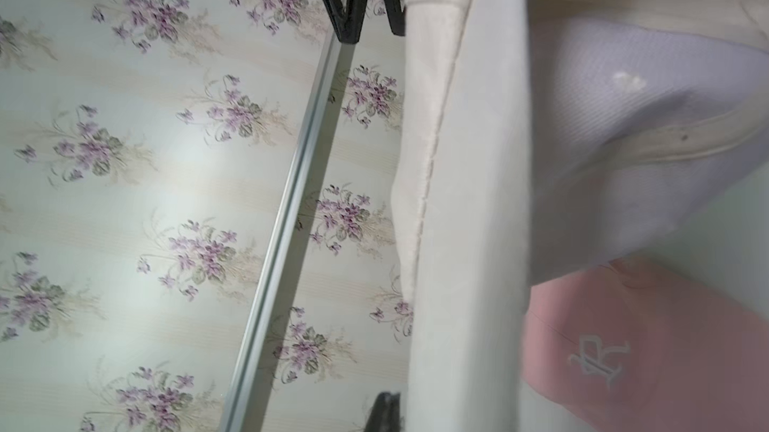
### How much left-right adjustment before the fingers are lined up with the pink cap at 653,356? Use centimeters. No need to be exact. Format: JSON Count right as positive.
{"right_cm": 20}

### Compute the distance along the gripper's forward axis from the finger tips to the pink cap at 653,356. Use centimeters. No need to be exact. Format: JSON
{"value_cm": 15}

